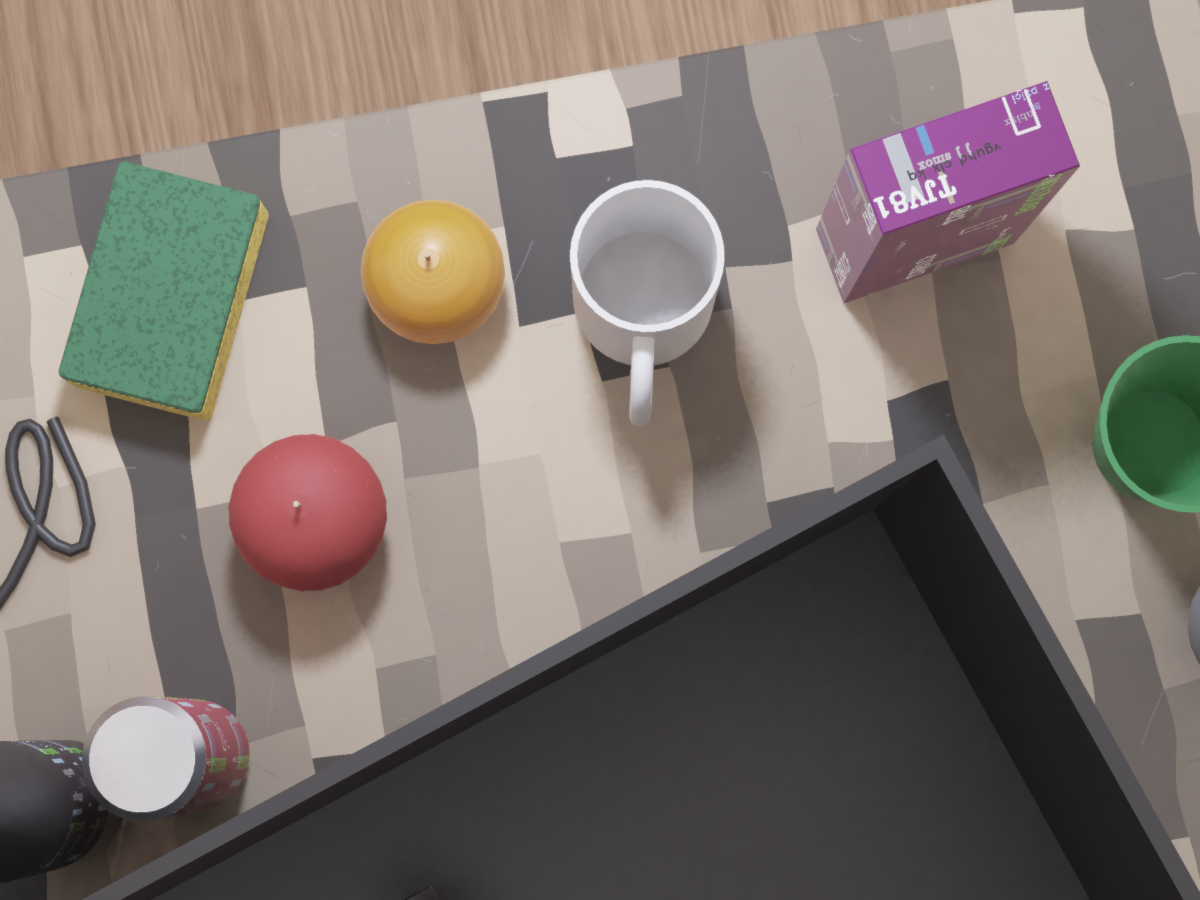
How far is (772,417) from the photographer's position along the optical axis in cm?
115.0

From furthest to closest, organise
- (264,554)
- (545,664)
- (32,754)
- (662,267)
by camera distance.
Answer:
(662,267)
(264,554)
(32,754)
(545,664)

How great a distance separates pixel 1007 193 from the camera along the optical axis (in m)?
1.002

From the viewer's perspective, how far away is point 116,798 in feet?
3.266

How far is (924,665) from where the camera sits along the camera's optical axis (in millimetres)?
1132

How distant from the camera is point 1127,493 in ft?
3.657

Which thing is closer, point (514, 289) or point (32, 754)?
point (32, 754)

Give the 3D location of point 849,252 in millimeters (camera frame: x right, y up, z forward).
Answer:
(116, 92, 1088)

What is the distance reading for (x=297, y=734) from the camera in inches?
44.55

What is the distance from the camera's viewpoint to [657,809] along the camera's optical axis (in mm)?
1124

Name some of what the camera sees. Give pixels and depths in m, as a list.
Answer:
- mug [645,278]: 1.154 m

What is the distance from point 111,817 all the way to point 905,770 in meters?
0.377

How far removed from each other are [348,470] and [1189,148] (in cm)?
44.6

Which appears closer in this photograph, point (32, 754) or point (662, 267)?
point (32, 754)

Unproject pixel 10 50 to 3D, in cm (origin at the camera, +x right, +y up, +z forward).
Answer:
(-45.1, 30.5, 179.4)

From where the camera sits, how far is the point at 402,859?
1.122 m

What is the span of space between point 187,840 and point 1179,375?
52.4 centimetres

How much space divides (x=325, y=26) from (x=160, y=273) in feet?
2.342
